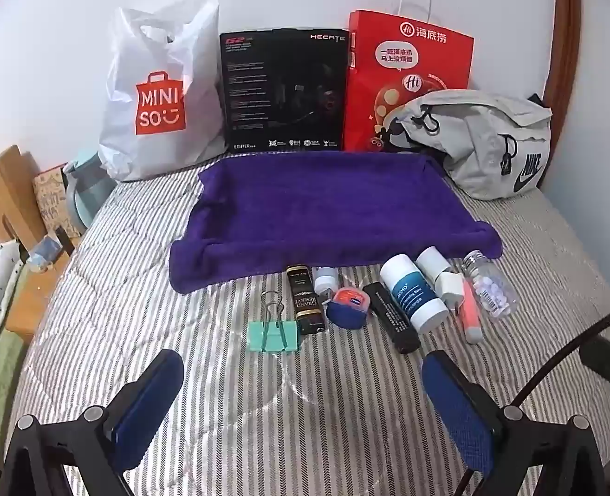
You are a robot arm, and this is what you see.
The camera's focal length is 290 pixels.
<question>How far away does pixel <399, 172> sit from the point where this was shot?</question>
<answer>17.3 inches.</answer>
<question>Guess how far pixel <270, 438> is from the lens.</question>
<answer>Roughly 7.0 inches.</answer>
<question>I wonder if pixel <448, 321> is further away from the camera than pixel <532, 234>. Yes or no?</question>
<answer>no</answer>
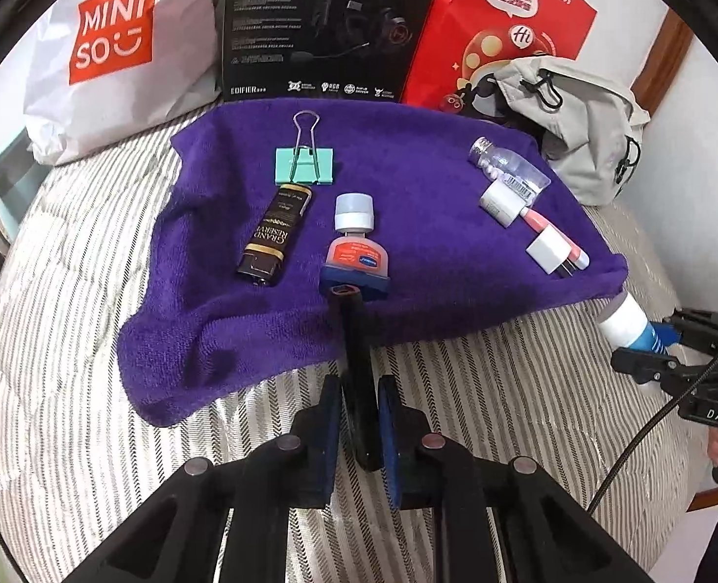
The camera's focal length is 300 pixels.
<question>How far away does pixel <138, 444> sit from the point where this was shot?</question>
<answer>4.2 inches.</answer>
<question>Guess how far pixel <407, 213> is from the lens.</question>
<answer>Roughly 8.3 inches.</answer>
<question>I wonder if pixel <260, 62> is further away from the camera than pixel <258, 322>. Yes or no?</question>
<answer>yes</answer>
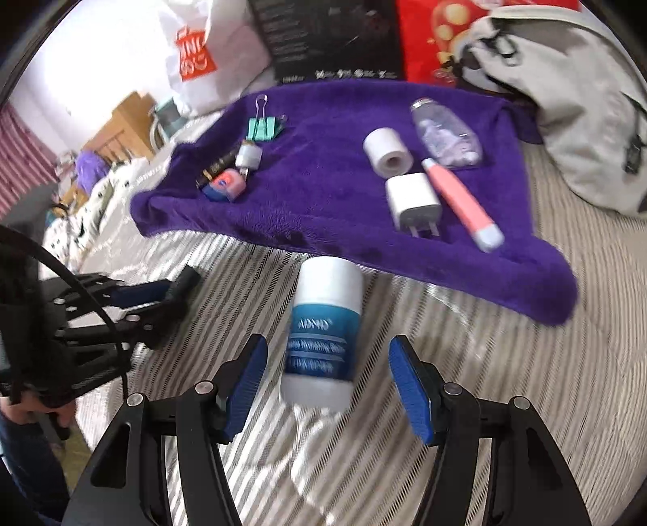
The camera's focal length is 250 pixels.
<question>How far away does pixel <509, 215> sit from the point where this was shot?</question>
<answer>4.8 inches.</answer>
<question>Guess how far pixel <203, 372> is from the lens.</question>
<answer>Roughly 5.9 inches.</answer>
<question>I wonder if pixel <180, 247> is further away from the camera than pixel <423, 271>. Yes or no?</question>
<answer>yes</answer>
